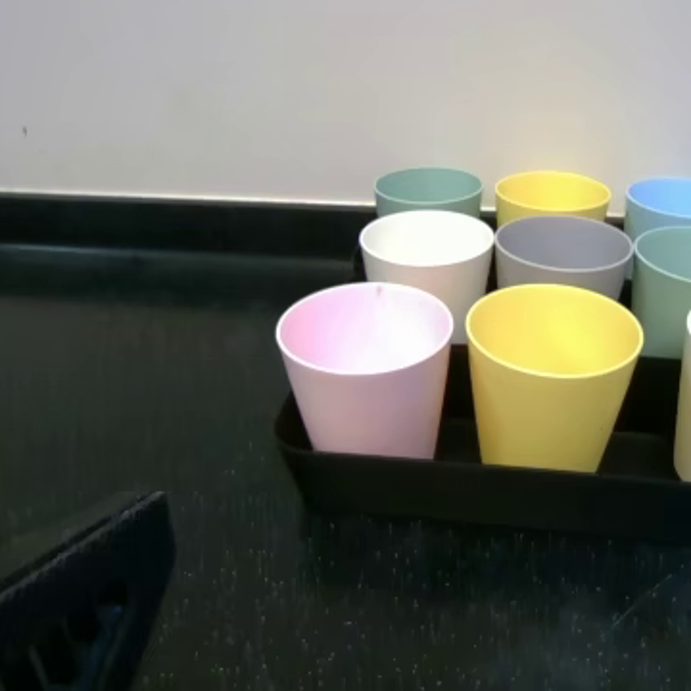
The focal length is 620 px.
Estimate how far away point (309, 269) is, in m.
0.563
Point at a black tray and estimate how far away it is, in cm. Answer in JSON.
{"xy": [630, 501], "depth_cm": 28.4}
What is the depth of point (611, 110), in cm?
52.1
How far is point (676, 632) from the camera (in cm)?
26.2
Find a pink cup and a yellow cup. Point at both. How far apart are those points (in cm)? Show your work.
Pink cup: at (361, 334), depth: about 33.3 cm
Yellow cup: at (553, 334), depth: about 33.7 cm
Offset across the image: about 10.3 cm
Depth offset = 33.7 - 33.3 = 0.4 cm
Straight-line distance = sqrt(offset across the image^2 + depth offset^2) = sqrt(10.3^2 + 0.4^2) = 10.3 cm
